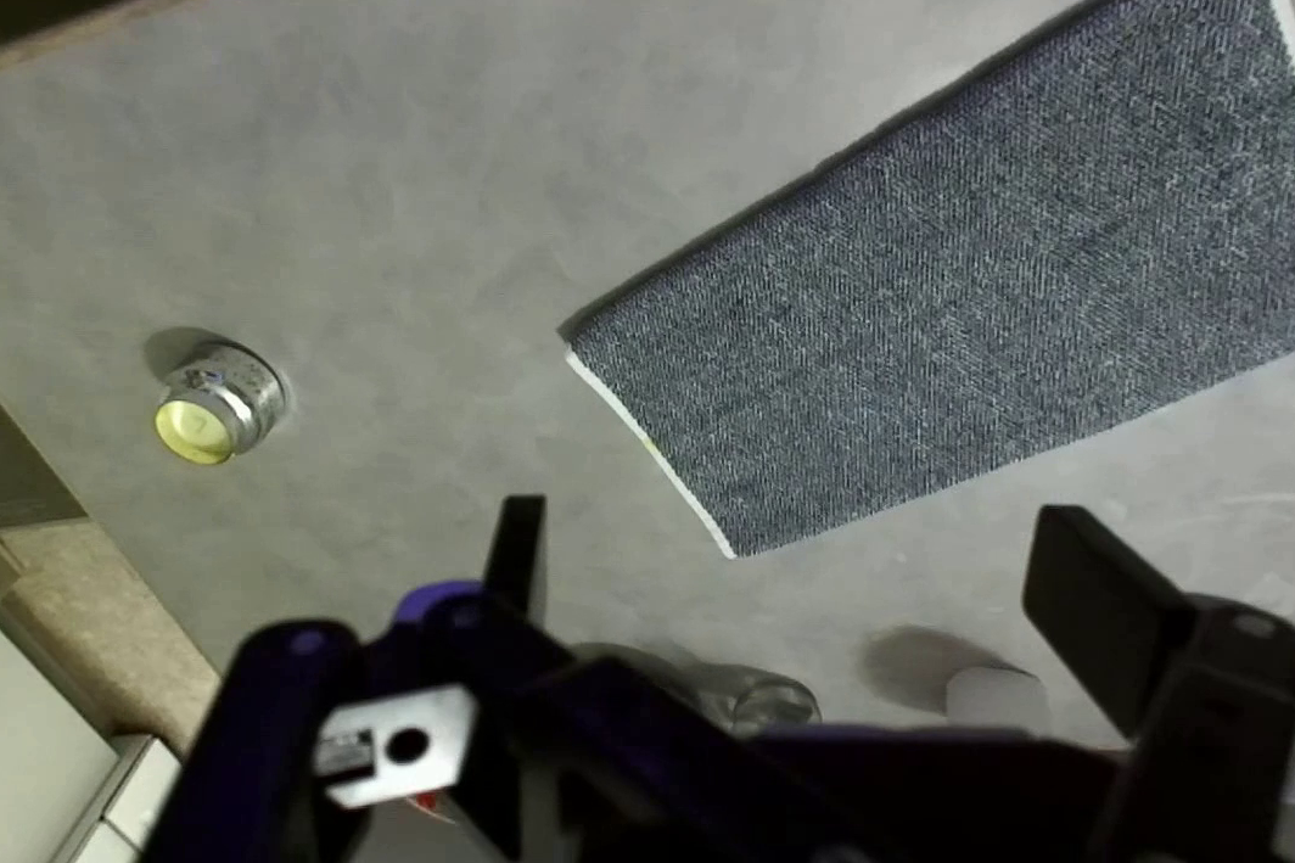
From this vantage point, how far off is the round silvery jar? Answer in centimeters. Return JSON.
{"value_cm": 62.3}
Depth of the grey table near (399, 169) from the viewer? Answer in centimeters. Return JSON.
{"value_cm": 55.8}
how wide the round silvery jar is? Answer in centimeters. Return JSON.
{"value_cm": 9.4}
